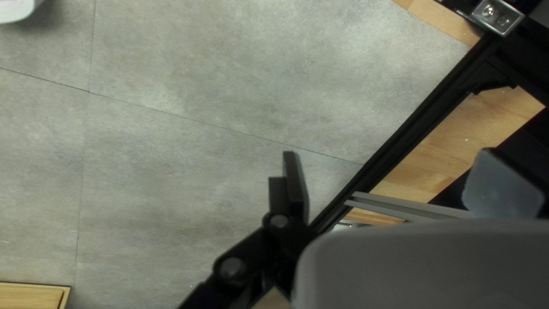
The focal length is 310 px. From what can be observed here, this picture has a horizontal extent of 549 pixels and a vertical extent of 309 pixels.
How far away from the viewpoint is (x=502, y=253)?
7.3cm

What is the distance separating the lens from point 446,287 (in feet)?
0.217

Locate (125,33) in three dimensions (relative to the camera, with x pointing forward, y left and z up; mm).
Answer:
(232, 111, 93)

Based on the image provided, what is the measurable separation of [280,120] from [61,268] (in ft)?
1.352

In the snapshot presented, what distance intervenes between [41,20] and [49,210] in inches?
9.45

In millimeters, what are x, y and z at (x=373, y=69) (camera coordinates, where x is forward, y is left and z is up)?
(280, -91, 79)

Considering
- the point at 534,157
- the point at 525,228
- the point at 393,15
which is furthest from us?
the point at 534,157

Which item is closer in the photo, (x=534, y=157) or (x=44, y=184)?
(x=44, y=184)

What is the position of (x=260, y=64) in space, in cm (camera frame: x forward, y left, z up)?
(26.3, 1.0, 7.9)

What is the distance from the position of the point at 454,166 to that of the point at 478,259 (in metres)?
0.382

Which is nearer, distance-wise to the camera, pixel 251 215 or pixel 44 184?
pixel 44 184

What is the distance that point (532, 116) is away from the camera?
351mm

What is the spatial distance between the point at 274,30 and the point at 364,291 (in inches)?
8.65

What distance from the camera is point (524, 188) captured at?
0.117 m

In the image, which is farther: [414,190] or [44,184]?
[414,190]

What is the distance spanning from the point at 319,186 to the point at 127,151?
0.745 feet

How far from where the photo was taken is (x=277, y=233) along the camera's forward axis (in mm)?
103

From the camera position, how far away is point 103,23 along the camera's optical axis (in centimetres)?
22.6

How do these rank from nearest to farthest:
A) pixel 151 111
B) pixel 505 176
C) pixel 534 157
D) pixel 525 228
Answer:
pixel 525 228
pixel 505 176
pixel 151 111
pixel 534 157

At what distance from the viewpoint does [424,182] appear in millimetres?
420

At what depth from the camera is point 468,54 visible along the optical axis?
0.278 metres

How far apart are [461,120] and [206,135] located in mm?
280

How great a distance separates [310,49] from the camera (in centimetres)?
25.9
